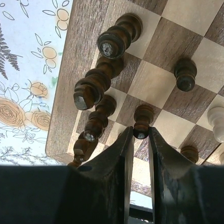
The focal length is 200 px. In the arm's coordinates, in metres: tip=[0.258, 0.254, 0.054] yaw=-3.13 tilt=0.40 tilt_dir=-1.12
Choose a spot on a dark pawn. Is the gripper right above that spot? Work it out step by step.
Dark pawn: pixel (143, 115)
Spot straight below the gripper: (140, 132)
Gap right in the image ≈ 0.000 m
Gap up in the image ≈ 0.007 m
Image right, in the arm's axes = (cos(yaw), sin(yaw)) = (cos(-3.13), sin(-3.13)) = (-1.000, -0.012)
Image up, in the arm's axes = (-sin(yaw), cos(yaw)) = (0.012, -1.000)
Move = gap right * image right + gap up * image up = 0.000 * (-1.000, -0.012) + 0.007 * (0.012, -1.000) = (0.000, -0.007) m
New position = tip + move = (0.258, 0.254) + (0.000, -0.007) = (0.258, 0.247) m
Length of the move = sqrt(0.000^2 + (-0.007)^2) = 0.007 m
Lined up (within 0.02 m)? 0.007 < 0.02, so yes
